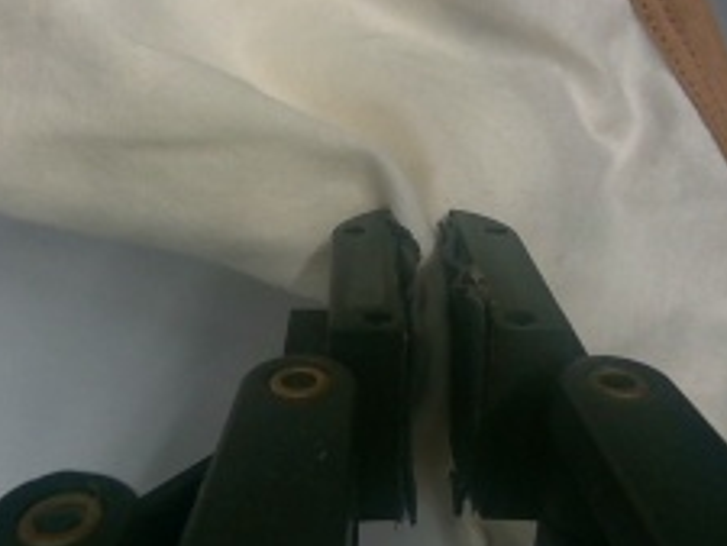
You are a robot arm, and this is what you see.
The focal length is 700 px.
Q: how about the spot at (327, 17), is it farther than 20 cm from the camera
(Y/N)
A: N
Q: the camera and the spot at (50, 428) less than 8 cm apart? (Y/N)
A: N
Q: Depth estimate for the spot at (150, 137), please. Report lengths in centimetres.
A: 9.5 cm
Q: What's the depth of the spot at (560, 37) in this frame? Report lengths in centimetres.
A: 11.3 cm
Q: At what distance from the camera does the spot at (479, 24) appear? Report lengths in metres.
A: 0.114 m
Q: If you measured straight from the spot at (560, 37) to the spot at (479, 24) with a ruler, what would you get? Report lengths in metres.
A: 0.013 m
